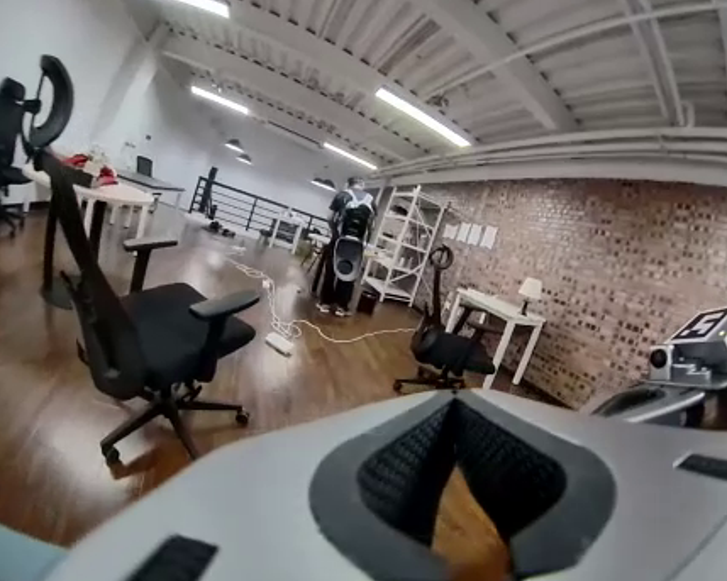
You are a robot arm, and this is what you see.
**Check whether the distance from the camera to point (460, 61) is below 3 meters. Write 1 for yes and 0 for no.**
1

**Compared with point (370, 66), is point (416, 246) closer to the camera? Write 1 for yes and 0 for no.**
0

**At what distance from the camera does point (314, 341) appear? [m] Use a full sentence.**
Looking through the camera, point (314, 341) is about 2.15 meters away.

